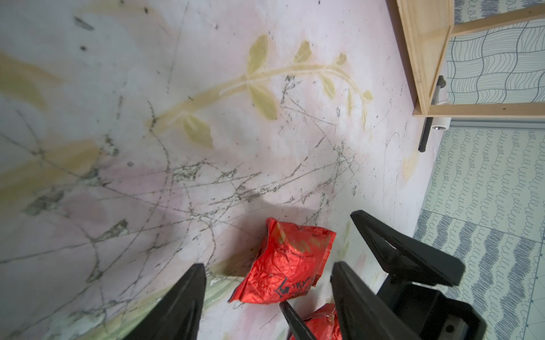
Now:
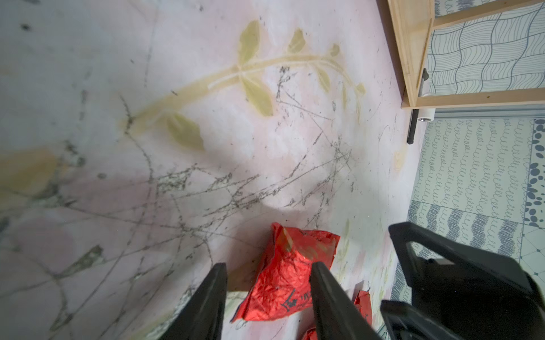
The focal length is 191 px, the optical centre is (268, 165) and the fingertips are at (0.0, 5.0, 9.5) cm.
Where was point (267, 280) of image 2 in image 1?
[262, 268]
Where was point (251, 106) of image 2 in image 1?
[257, 111]
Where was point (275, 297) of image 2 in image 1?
[269, 283]
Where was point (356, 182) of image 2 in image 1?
[359, 186]
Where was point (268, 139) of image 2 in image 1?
[271, 140]
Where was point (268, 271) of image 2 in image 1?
[262, 260]
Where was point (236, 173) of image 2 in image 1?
[240, 169]
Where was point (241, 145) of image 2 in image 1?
[246, 145]
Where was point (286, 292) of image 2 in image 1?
[279, 280]
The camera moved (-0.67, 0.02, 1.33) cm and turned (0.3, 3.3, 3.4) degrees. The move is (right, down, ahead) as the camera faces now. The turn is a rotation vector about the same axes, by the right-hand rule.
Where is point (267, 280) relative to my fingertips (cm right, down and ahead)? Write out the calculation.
In image 1: (262, 268)
Lens distortion: small
Corrected for the turn = (262, 268) rotated by (-0.3, -3.3, -3.4) degrees = (257, 270)
Disparity in x = 257 − 267 = -10 px
Pixels from centre = 257 − 268 = -11 px
Depth = (focal length × move right − pixels from centre × move ahead) ÷ disparity = (191 × (-0.67) − (-11) × 1.33) ÷ (-10) = (-127.97 − (-14.63)) ÷ (-10) = -113.34 ÷ (-10) = 11.3 cm
Right of the camera ≈ -0.1 cm
Down from the camera ≈ 6.4 cm
Offset = (right, down, depth) − fingertips = (-0.1, 6.4, 11.3) − (0.0, 5.0, 9.5) = (-0.1, 1.4, 1.8) cm
Between the fingers? no
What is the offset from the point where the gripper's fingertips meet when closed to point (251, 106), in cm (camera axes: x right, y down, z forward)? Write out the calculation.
In image 1: (257, 111)
Lens distortion: small
Corrected for the turn = (257, 111) rotated by (-0.3, -3.3, -3.4) degrees = (243, 113)
Disparity in x = 243 − 251 = -8 px, too small to triangulate
Depth by eye ≈ 11.3 cm
Right of the camera ≈ -1.0 cm
Down from the camera ≈ -3.3 cm
Offset = (right, down, depth) − fingertips = (-1.0, -3.3, 11.3) − (0.0, 5.0, 9.5) = (-1.0, -8.3, 1.8) cm
Between the fingers? no
